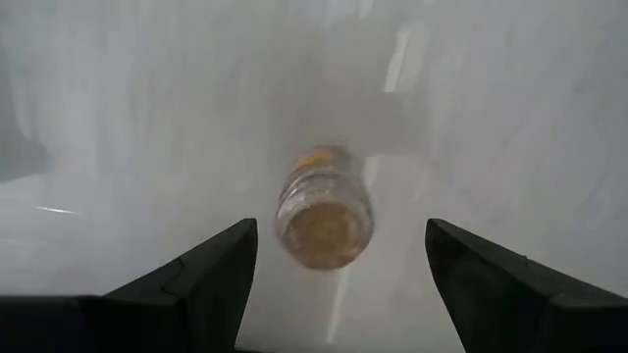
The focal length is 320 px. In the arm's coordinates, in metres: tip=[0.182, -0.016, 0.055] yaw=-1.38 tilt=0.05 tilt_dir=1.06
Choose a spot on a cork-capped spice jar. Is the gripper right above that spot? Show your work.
Cork-capped spice jar: at (324, 208)
Going straight down, the gripper lands at: (345, 231)
Offset right in the image ≈ -0.008 m
Offset up in the image ≈ 0.009 m
Image right, in the arm's axes = (cos(yaw), sin(yaw)) = (cos(-1.38), sin(-1.38)) = (0.190, -0.982)
Image up, in the arm's axes = (-sin(yaw), cos(yaw)) = (0.982, 0.190)
Move = offset right · image right + offset up · image up = -0.008 · (0.190, -0.982) + 0.009 · (0.982, 0.190) = (0.007, 0.010) m
Target = tip + move = (0.182, -0.016) + (0.007, 0.010) = (0.189, -0.006) m
Distance to move = √(0.007² + 0.010²) = 0.012 m
Lined up (within 0.02 m)? 0.012 < 0.02, so yes
